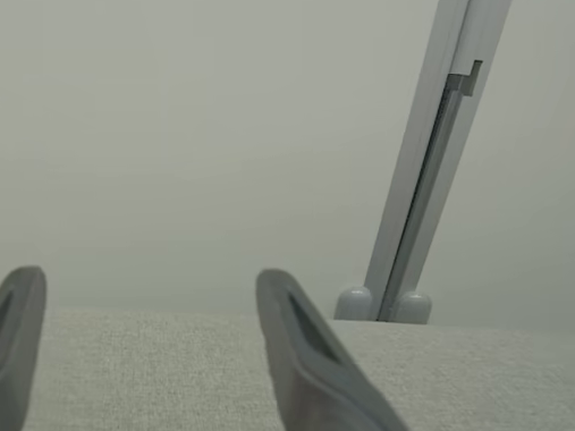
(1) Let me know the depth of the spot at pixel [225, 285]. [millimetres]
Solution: 635
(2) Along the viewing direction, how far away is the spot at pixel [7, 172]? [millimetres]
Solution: 535
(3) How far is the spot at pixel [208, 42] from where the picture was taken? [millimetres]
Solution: 533
